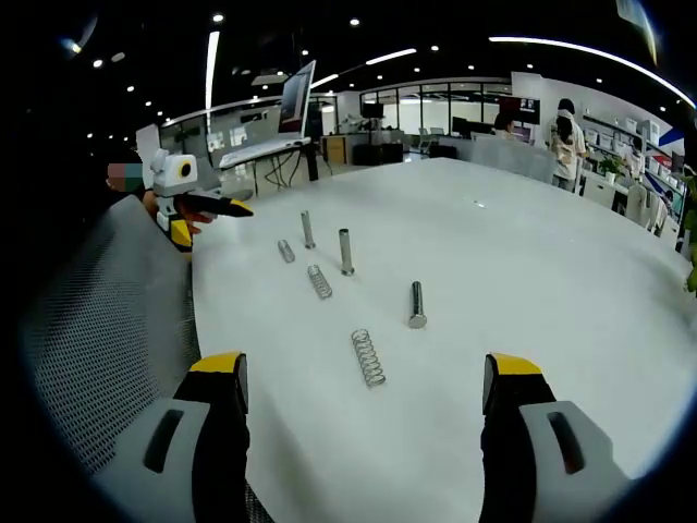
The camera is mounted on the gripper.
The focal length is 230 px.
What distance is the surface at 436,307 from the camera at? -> 22.6 centimetres.
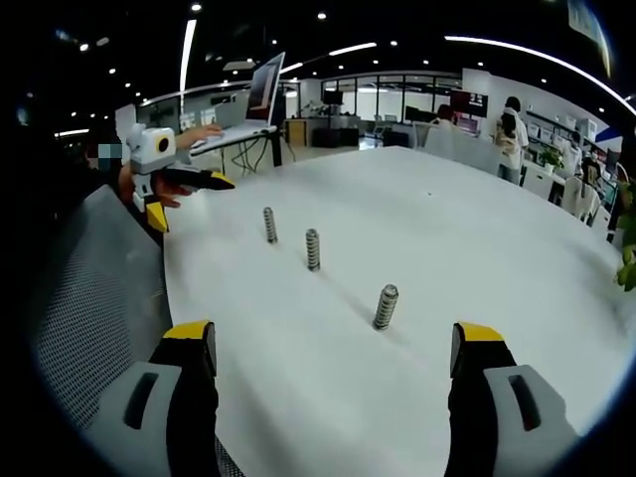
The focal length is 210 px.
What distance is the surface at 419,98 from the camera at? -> 417.2 centimetres.
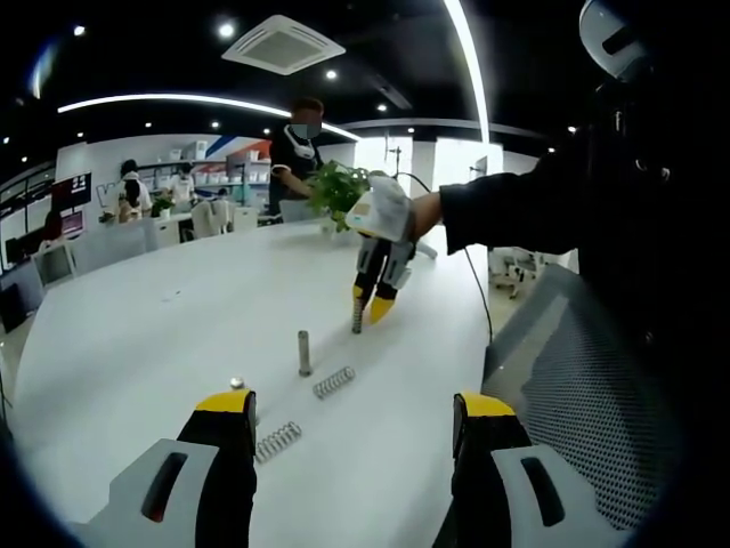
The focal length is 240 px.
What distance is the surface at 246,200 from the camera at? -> 394.9 centimetres.
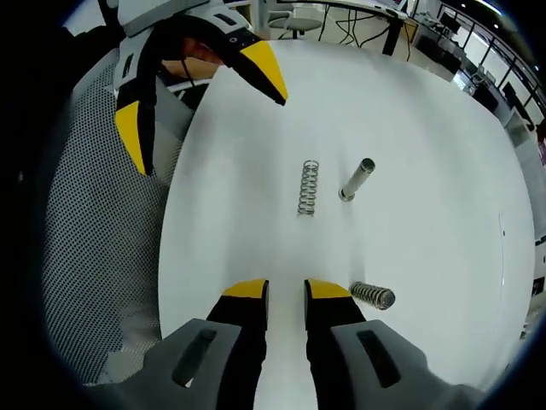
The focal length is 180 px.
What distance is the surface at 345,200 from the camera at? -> 17.0 centimetres.
